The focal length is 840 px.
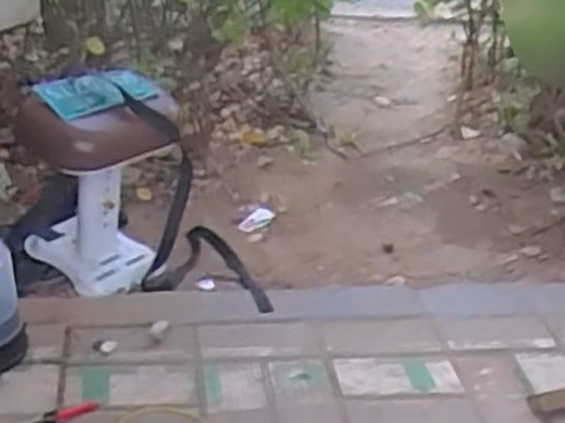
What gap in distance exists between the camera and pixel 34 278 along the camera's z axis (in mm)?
1466

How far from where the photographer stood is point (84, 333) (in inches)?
51.26

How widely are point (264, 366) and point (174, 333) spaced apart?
15.6cm

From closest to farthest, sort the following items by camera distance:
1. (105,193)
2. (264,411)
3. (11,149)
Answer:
(264,411)
(105,193)
(11,149)

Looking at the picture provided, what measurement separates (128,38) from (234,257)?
1208 millimetres

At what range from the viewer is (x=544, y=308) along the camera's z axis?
1449 millimetres

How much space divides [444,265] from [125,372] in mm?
660

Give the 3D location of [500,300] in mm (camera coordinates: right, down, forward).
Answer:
(380, 156, 1475)

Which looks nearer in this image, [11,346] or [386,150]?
[11,346]

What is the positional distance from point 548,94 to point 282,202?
77.2cm

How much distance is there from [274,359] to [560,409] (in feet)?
1.37

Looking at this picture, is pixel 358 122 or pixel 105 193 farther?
pixel 358 122

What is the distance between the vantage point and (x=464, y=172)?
1.97m

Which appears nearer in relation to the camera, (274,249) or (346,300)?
(346,300)

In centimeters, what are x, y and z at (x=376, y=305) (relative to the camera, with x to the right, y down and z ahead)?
(15.5, 15.5, 139.3)

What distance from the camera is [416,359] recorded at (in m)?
1.28

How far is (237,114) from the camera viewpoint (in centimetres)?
211.5

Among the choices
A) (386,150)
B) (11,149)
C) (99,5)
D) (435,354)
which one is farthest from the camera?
(99,5)

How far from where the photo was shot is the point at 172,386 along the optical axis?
3.942 ft

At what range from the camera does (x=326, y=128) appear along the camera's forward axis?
2091 millimetres

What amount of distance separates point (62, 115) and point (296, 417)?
1.937ft

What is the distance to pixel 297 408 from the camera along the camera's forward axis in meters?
1.19

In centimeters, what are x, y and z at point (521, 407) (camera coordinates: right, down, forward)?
(34.4, 28.1, 121.9)
